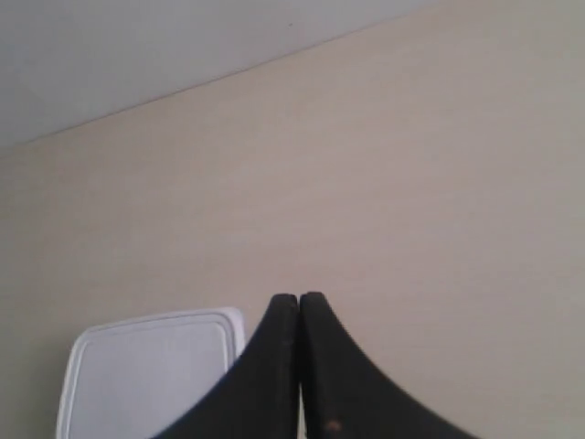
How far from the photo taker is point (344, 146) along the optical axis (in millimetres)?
506

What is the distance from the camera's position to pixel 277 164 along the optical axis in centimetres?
53.2

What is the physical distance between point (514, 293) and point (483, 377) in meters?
0.073

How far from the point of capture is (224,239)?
1.684ft

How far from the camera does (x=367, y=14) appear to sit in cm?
55.6

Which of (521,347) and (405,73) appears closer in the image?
(521,347)

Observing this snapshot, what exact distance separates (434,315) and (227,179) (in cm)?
28.7

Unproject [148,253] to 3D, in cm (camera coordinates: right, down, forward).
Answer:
(-17.3, 6.2, 54.7)

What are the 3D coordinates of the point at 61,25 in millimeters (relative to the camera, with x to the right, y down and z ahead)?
(-277, -214, 549)

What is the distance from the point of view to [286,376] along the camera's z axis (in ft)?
0.259

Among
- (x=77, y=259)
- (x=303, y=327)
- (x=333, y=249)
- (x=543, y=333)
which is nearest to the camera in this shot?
(x=303, y=327)

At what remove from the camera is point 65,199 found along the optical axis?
650 mm

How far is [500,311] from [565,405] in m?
0.078

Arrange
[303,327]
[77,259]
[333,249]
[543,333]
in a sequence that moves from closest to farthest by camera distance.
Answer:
[303,327]
[543,333]
[333,249]
[77,259]

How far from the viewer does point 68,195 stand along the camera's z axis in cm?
65.2

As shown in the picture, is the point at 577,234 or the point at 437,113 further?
the point at 437,113

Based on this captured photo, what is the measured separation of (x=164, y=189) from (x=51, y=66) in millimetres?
230

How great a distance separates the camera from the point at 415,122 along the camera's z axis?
485 millimetres

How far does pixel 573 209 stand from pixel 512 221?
0.157 feet

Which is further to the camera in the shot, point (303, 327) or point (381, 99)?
point (381, 99)

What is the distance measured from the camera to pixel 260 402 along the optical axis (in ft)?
0.229

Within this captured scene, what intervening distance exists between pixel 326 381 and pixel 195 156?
0.537 m

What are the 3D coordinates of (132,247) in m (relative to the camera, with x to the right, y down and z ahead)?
(-0.197, 0.056, 0.561)
